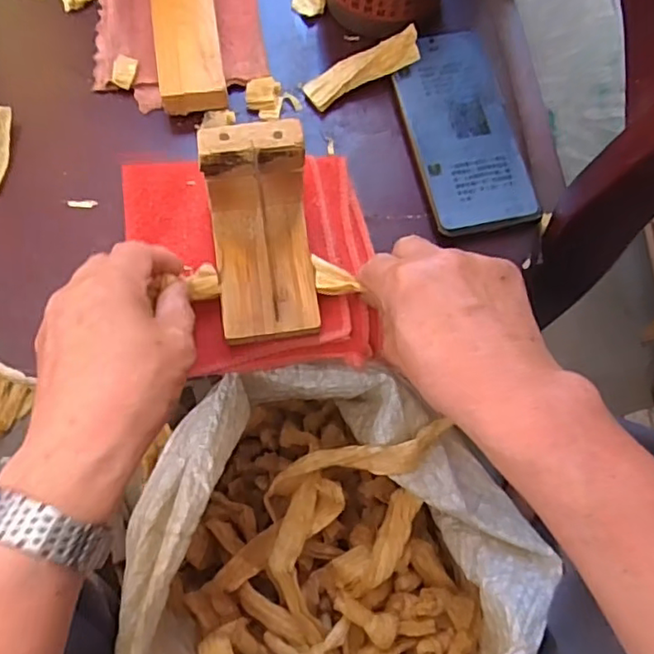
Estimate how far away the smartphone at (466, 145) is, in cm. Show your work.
Edge pixels: (431, 36), (494, 230)
Physical size across the view ≈ 14.7 cm
Apparent size = sqrt((494 - 431)^2 + (230 - 36)^2) = 204 px
Focal length ≈ 600 px
Depth = focal length * physical size / apparent size = 600 * 14.7 / 204 = 43.2 cm
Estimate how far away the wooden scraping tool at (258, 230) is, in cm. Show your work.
Edge pixels: (246, 123), (270, 338)
Physical size across the view ≈ 12.8 cm
Apparent size = sqrt((270 - 246)^2 + (338 - 123)^2) = 216 px
Depth = focal length * physical size / apparent size = 600 * 12.8 / 216 = 35.6 cm
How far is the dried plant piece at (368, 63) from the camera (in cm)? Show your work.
Edge pixels: (305, 97), (417, 37)
Physical size across the view ≈ 9.3 cm
Apparent size = sqrt((417 - 305)^2 + (97 - 37)^2) = 127 px
Depth = focal length * physical size / apparent size = 600 * 9.3 / 127 = 43.9 cm
